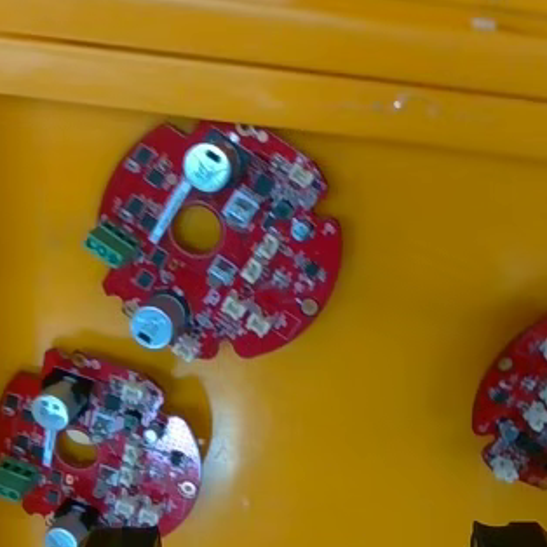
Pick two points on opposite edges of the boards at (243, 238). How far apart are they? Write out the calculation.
Real span: about 9.1 cm
Opposite edges: (87, 246), (340, 234)
Span in pixels = sqrt((340 - 87)^2 + (246 - 234)^2) = 253 px
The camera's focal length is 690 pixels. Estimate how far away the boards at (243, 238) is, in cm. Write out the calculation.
Distance from the camera = focal length * real span / span in pixels = 690 * 9.1 / 253 = 24.8 cm
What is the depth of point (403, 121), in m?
0.181
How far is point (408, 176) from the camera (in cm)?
25.1
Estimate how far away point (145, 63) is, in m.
0.176
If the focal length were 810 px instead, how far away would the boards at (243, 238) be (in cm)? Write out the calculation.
Distance from the camera = focal length * real span / span in pixels = 810 * 9.1 / 253 = 29.1 cm
